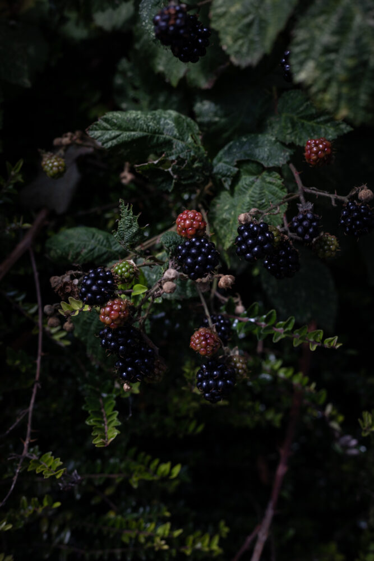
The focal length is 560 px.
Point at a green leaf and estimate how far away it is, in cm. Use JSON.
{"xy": [156, 144], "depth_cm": 30.8}
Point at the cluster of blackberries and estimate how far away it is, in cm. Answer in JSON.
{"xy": [181, 32], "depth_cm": 23.7}
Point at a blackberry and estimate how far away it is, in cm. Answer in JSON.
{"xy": [192, 41], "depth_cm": 25.7}
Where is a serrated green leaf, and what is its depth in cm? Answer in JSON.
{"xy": [302, 121], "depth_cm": 30.8}
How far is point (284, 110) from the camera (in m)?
0.320
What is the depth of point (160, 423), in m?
0.368
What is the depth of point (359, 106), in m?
0.208
